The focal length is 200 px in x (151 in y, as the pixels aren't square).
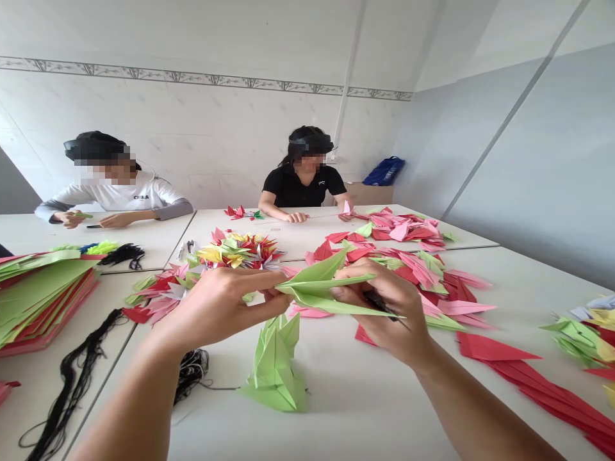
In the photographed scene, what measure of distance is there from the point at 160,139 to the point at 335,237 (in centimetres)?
166.6

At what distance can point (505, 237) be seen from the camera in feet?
5.361

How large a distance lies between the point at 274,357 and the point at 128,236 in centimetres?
79.0

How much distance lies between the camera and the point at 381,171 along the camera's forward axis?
2219 millimetres

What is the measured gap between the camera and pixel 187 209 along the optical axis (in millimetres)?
984

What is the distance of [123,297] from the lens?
43.2 cm

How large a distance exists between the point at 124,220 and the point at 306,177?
0.958 meters

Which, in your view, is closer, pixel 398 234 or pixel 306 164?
pixel 398 234

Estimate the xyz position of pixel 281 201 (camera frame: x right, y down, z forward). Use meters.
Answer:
(-0.167, -0.244, 1.269)

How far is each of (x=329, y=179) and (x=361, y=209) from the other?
1.089 feet

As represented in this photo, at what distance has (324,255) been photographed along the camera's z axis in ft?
2.136

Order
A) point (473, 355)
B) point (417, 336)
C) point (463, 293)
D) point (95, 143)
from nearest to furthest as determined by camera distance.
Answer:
point (417, 336)
point (473, 355)
point (463, 293)
point (95, 143)

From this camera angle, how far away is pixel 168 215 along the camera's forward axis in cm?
89.2

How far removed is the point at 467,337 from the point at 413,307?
41.1 centimetres

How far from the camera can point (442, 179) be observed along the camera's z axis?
179.1 cm

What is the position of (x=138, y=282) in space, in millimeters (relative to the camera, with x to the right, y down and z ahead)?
(-444, 181, 480)

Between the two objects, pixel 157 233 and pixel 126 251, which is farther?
pixel 157 233

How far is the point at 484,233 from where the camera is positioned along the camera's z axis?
1707 mm

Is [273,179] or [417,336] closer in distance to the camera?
[417,336]

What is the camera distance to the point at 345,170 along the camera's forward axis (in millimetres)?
2243

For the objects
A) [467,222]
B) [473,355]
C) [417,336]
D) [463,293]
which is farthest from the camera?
[467,222]

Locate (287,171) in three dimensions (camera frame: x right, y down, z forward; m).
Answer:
(-0.121, -0.458, 1.171)

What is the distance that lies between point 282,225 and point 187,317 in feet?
2.473
